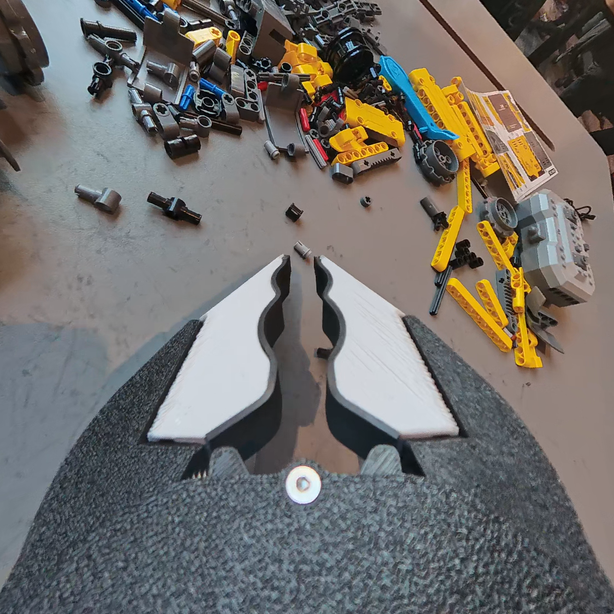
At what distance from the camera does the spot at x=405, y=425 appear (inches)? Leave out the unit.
2.6
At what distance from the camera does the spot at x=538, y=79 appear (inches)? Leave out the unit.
18.0
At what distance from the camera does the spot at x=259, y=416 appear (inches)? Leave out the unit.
2.8
